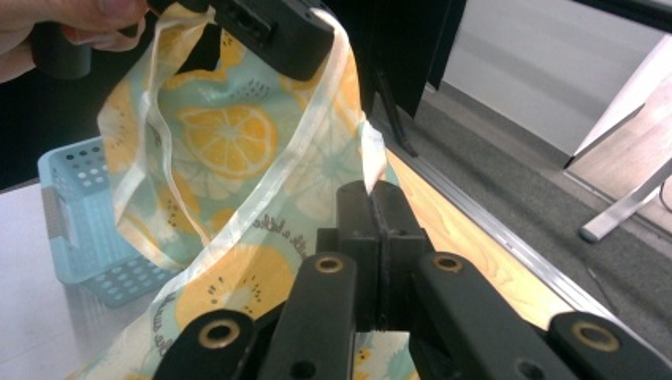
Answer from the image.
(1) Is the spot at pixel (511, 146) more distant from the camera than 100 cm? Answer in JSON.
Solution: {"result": true}
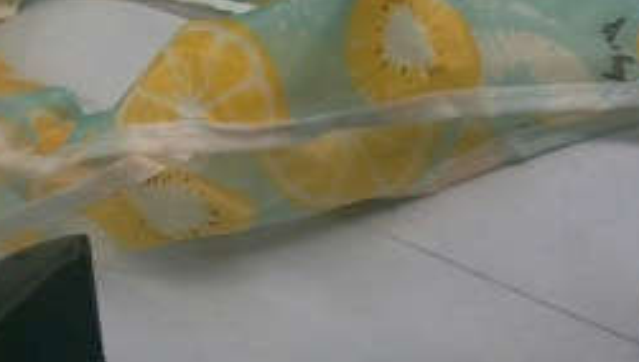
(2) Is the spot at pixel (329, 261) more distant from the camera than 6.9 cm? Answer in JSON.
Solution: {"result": true}
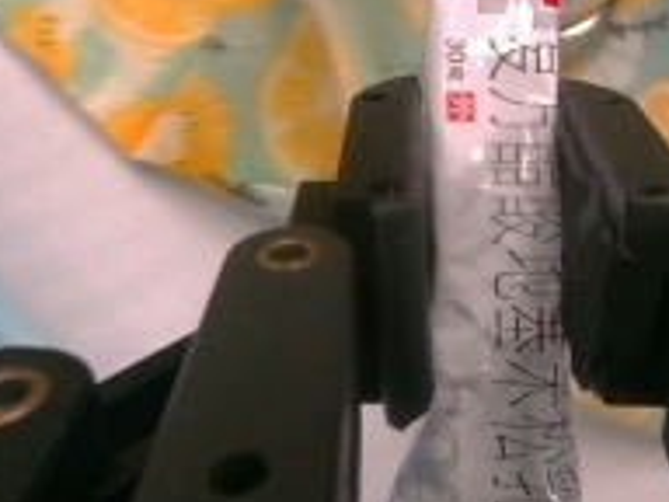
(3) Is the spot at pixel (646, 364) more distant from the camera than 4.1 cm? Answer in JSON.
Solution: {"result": true}
